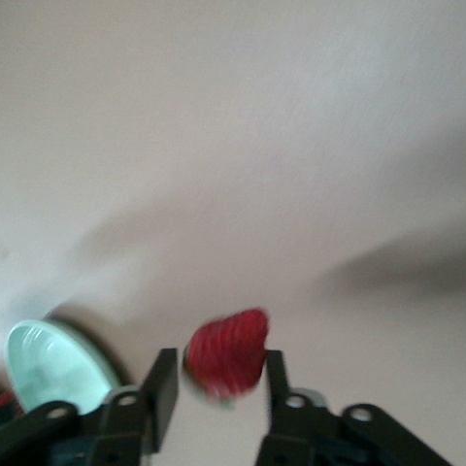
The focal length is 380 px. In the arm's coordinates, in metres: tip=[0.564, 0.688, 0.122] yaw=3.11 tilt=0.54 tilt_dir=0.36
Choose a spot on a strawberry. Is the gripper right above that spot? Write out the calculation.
Strawberry: pixel (226, 353)
Going straight down, the gripper lands at: (312, 272)
Error right in the picture ≈ 0.011 m, ignoring height (the point only appears left of the landing spot because of the viewpoint)
Error up in the picture ≈ 0.021 m, ignoring height (the point only appears below the landing spot because of the viewpoint)
Picture right, in the arm's axes = (cos(yaw), sin(yaw)) = (cos(3.11), sin(3.11)) = (-1.000, 0.032)
Picture up, in the arm's axes = (-sin(yaw), cos(yaw)) = (-0.032, -1.000)
Move = error right · picture right + error up · picture up = 0.011 · (-1.000, 0.032) + 0.021 · (-0.032, -1.000) = (-0.012, -0.021) m
New position = tip + move = (0.564, 0.688) + (-0.012, -0.021) = (0.552, 0.667) m
Length of the move = √((-0.012)² + (-0.021)²) = 0.024 m
Lined up (within 0.02 m)? 0.024 ≥ 0.02, so no
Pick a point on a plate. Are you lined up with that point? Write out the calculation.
Plate: pixel (55, 364)
Going straight down, the gripper lands at: (312, 272)
Error right in the picture ≈ -0.326 m
Error up in the picture ≈ -0.189 m
Picture right, in the arm's axes = (cos(yaw), sin(yaw)) = (cos(3.11), sin(3.11)) = (-1.000, 0.032)
Picture up, in the arm's axes = (-sin(yaw), cos(yaw)) = (-0.032, -1.000)
Move = error right · picture right + error up · picture up = -0.326 · (-1.000, 0.032) + (-0.189) · (-0.032, -1.000) = (0.332, 0.179) m
New position = tip + move = (0.564, 0.688) + (0.332, 0.179) = (0.896, 0.867) m
Length of the move = √(0.332² + 0.179²) = 0.377 m
Lined up (within 0.02 m)? 0.377 ≥ 0.02, so no
